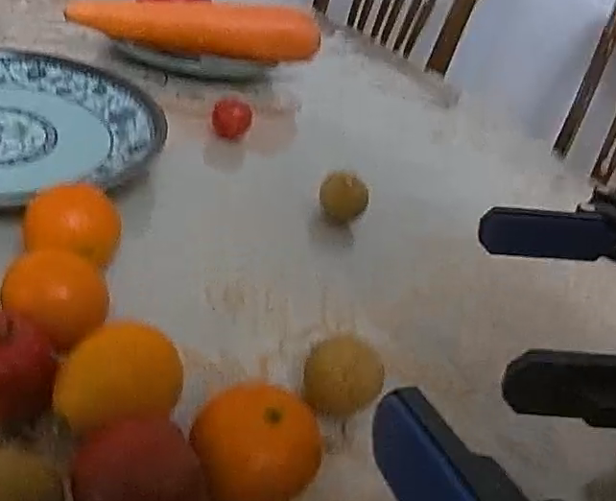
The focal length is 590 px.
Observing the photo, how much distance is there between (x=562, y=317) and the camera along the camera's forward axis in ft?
0.973

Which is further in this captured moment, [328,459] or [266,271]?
[266,271]

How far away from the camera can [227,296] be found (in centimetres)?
22.5

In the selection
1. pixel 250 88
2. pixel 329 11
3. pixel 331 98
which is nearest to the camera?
pixel 250 88

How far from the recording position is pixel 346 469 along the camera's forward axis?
0.177m

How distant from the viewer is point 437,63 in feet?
3.845

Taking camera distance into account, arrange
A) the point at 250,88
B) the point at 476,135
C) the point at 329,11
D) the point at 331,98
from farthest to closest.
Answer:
the point at 329,11
the point at 476,135
the point at 331,98
the point at 250,88

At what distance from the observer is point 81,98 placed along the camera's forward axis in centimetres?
31.1

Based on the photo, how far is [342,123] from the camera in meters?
0.419

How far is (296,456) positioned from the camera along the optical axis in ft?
0.468

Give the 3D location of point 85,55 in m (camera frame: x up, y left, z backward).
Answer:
(0.147, 0.160, -0.397)

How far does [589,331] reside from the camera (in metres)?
0.295

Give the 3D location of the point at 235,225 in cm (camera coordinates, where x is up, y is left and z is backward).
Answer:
(1.2, 3.3, -26.8)

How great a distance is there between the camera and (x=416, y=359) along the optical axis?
0.232 metres

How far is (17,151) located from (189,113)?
0.127 meters

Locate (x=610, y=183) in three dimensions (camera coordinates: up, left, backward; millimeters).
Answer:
(117, -614, -1055)

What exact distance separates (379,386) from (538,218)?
96 millimetres

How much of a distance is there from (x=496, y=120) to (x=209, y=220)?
0.400 metres

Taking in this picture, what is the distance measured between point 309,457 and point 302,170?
0.215 metres

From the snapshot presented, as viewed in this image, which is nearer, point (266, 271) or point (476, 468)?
point (476, 468)

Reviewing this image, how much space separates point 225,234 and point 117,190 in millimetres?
55

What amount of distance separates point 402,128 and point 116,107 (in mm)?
231

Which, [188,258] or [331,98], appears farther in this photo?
[331,98]
